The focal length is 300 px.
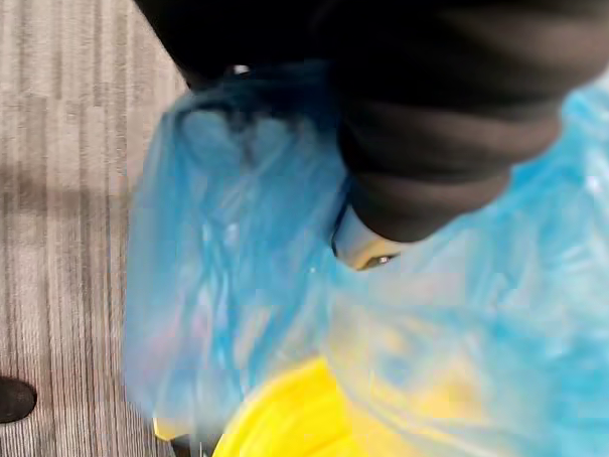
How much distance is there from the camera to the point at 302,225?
0.332ft

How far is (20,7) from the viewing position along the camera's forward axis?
0.46 m

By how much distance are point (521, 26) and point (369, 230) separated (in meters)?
0.04

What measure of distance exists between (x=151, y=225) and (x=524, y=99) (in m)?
0.10

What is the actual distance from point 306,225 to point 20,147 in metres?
0.57

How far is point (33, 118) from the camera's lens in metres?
0.48

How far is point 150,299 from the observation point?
120 millimetres

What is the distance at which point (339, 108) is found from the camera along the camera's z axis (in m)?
0.05

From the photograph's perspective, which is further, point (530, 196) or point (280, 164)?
point (530, 196)

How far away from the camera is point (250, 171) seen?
0.09m

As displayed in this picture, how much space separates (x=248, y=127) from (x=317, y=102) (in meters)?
0.02

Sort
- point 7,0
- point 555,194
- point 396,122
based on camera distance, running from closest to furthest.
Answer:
1. point 396,122
2. point 555,194
3. point 7,0

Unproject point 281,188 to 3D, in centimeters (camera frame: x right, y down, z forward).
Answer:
(-0.7, -1.2, 9.3)

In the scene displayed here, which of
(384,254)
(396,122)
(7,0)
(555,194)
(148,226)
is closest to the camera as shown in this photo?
(396,122)

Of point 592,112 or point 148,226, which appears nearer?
point 148,226

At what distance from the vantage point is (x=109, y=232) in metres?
0.53

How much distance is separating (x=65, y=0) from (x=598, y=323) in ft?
2.45

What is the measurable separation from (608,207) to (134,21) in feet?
2.29

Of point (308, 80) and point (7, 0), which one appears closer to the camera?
point (308, 80)

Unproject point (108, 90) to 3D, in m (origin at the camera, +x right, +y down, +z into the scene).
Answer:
(-0.329, -0.233, 0.527)

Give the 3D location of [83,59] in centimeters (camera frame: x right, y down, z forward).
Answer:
(-35.8, -27.3, 50.8)

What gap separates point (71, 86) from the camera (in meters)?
0.50

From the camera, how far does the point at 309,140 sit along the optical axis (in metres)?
0.08
